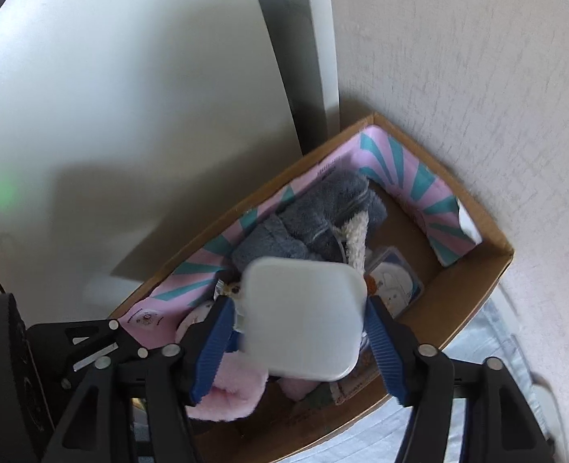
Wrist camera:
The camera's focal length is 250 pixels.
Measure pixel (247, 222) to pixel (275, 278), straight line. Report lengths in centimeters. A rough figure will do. about 9cm
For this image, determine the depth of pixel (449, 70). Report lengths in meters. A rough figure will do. about 0.10m
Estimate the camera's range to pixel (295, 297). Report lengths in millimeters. about 111mm
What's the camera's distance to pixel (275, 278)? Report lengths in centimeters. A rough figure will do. about 11cm
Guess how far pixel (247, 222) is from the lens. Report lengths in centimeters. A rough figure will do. about 20cm
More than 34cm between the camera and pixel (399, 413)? nope
